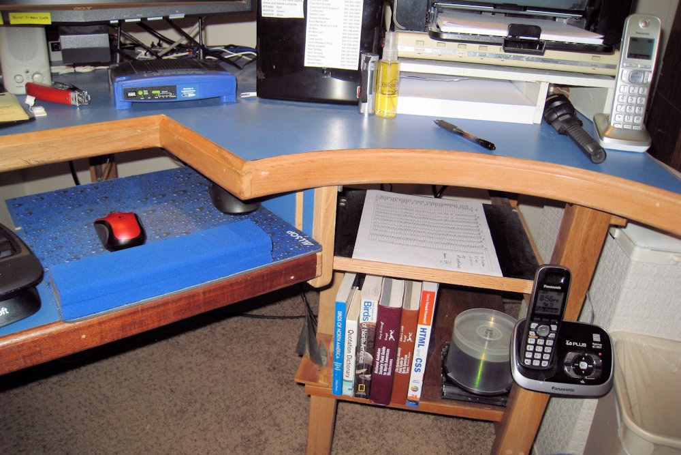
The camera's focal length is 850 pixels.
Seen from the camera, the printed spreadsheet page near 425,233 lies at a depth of 145 centimeters.
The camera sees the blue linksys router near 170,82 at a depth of 136 centimeters.
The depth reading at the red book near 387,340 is 150 centimeters.
